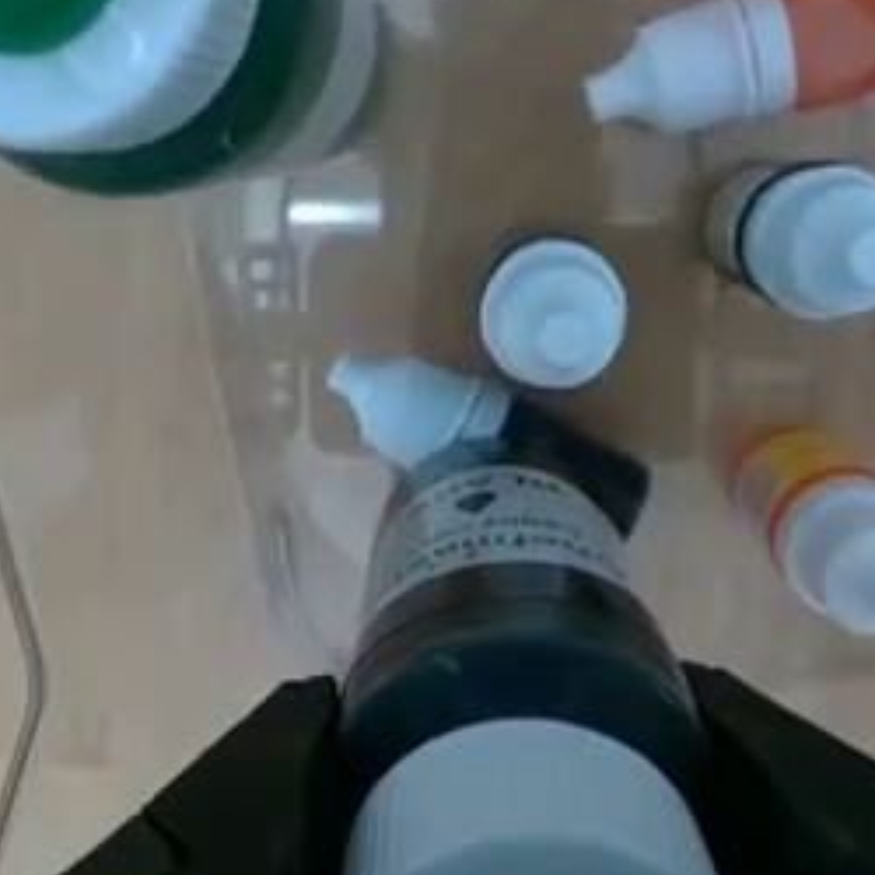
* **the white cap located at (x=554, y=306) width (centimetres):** 1.7
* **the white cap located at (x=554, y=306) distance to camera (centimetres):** 13.2
